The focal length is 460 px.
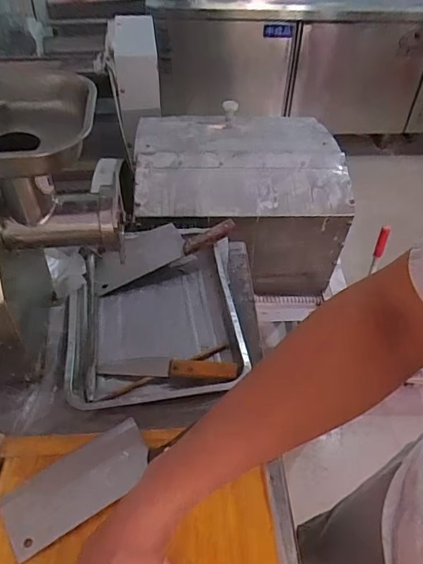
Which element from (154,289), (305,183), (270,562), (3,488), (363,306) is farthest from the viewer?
(305,183)

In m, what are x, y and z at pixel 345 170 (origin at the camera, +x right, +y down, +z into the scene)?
(0.340, -0.284, 1.178)

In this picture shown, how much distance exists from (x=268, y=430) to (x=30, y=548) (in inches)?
14.63

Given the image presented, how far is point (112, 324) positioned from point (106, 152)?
1.09 meters

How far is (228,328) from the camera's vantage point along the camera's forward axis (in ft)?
2.67

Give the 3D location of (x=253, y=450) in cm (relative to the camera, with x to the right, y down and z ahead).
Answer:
(3.4, 13.6, 36.9)

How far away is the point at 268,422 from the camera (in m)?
0.37

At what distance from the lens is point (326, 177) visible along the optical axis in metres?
1.17

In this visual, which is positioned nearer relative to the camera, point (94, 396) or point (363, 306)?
point (363, 306)

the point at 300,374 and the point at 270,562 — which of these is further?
the point at 270,562

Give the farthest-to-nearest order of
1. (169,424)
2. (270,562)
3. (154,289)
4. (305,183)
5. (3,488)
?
(305,183) > (154,289) > (169,424) > (3,488) > (270,562)

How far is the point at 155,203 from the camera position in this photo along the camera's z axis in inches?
42.90

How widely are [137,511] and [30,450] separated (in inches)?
13.67

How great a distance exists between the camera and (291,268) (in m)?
1.31

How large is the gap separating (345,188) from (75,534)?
94.6 cm

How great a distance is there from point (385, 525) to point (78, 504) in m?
0.37

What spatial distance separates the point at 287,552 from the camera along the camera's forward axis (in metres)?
0.58

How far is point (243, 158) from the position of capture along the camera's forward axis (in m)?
1.17

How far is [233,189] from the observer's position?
1121 mm

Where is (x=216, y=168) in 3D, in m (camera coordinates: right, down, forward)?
(0.012, -0.279, 1.149)

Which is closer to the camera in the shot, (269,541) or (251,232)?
(269,541)

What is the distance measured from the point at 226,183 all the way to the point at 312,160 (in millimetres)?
241

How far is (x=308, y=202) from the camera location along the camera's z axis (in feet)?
3.66
